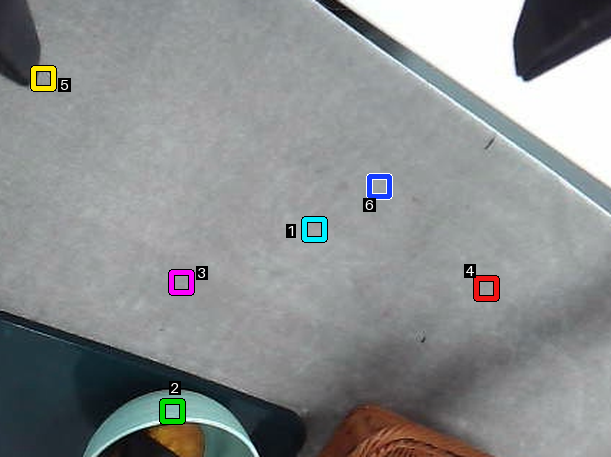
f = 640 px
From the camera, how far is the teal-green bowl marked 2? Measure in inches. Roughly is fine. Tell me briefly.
From the viewpoint of this photo, the teal-green bowl marked 2 is 16 in away.
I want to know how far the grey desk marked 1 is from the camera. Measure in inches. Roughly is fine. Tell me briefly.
In this image, the depth of the grey desk marked 1 is roughly 17 in.
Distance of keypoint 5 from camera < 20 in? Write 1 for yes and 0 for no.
1
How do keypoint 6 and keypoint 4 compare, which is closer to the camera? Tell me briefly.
Between keypoint 6 and keypoint 4, the one more in the foreground is keypoint 6.
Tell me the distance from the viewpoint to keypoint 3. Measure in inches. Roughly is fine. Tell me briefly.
Keypoint 3 appears at a camera distance of 16 in.
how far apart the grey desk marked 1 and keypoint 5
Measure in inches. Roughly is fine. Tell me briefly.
The vector from the grey desk marked 1 to keypoint 5 has a length of 7 in.
